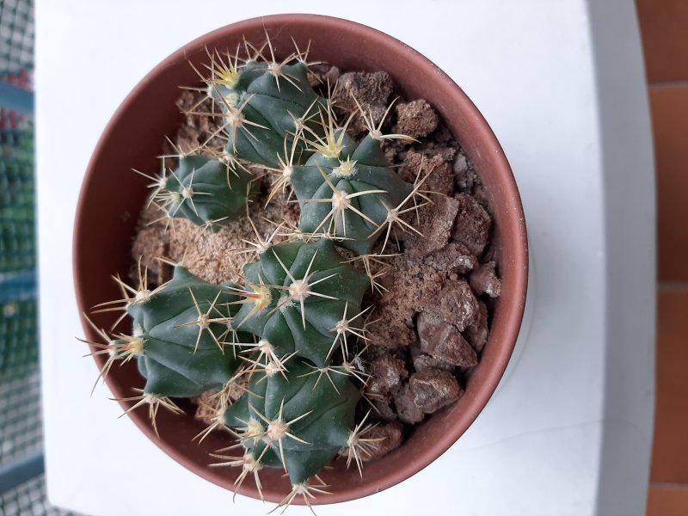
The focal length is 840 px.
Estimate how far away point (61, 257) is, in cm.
27.6
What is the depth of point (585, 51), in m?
0.228
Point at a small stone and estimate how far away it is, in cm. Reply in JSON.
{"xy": [433, 227], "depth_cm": 20.8}
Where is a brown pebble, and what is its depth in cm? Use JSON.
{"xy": [364, 95], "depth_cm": 21.8}
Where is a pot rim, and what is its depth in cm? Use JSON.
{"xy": [512, 227], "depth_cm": 19.9}
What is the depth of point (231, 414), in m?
0.208
